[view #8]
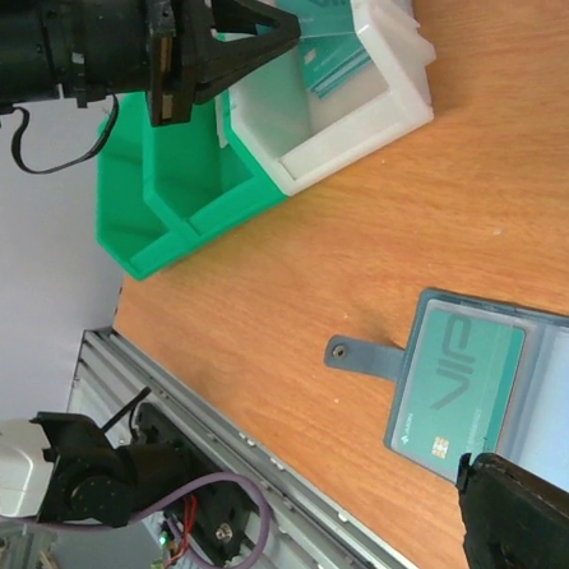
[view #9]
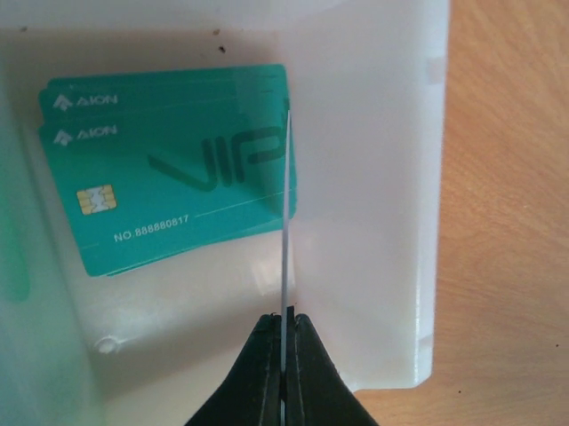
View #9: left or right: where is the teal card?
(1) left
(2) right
1

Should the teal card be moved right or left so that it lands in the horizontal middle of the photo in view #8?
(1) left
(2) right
1

